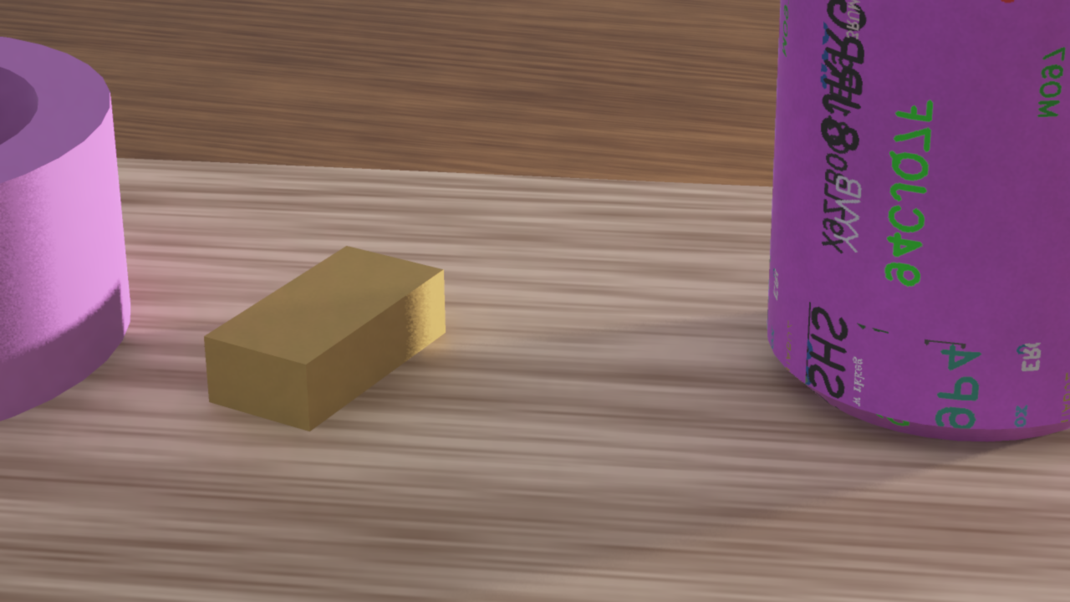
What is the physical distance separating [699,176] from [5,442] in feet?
3.15

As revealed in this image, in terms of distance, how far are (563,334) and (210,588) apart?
11.3cm

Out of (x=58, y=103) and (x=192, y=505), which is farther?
(x=58, y=103)

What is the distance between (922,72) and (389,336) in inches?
4.80

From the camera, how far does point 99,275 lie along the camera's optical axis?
45.0cm

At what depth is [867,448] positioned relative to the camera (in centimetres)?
42.4

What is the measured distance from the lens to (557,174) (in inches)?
53.86

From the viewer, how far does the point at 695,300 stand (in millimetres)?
482

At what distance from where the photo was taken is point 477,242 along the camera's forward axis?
51.0 cm

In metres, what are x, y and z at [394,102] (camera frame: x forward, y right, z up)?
(1.481, -0.093, 0.131)

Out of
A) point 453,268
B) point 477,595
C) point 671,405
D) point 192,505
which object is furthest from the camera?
point 453,268

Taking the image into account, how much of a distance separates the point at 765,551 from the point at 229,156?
104.1 centimetres

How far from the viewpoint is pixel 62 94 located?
46.1 cm

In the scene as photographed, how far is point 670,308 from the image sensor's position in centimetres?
47.8

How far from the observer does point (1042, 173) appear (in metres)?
0.40

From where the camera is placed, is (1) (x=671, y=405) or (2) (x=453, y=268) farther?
(2) (x=453, y=268)

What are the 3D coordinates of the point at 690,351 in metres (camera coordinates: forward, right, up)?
(0.460, 0.032, -0.010)

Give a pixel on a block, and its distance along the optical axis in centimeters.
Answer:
(324,337), 43.5 centimeters
